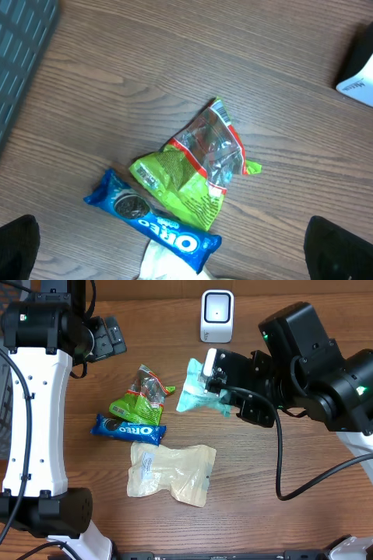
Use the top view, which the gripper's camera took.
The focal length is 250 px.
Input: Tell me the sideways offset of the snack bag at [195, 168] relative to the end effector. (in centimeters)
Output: right 3.7 cm
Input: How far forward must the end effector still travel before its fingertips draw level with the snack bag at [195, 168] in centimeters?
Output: ~21.9 cm
